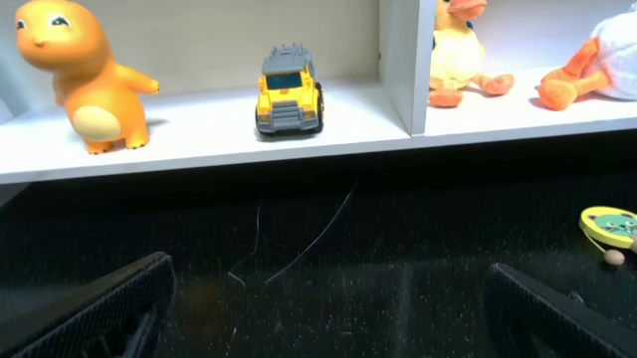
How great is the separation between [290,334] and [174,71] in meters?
0.390

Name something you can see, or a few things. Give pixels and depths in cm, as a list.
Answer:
- yellow duck [458,50]: 34.3 cm
- wooden handle [635,245]: 28.1 cm
- yellow truck [290,91]: 30.9 cm

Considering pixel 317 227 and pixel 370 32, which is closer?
pixel 317 227

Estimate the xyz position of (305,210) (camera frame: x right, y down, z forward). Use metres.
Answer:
(-0.009, 0.035, 0.373)

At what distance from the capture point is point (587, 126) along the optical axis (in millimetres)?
303

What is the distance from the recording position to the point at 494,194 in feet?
1.198

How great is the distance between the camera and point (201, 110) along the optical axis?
1.334 ft

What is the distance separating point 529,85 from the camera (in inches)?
15.43

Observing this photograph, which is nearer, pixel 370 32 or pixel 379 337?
pixel 379 337

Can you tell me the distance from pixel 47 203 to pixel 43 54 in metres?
0.257

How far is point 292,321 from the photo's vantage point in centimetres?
25.6

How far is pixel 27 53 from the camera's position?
10.53 inches

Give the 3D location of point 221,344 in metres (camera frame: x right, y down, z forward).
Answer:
(-0.070, 0.126, 0.245)

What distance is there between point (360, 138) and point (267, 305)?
17.2 cm

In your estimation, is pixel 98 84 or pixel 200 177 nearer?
pixel 98 84

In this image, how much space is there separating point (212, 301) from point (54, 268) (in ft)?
0.626

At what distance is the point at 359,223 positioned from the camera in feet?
1.133

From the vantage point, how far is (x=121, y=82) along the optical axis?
1.031ft
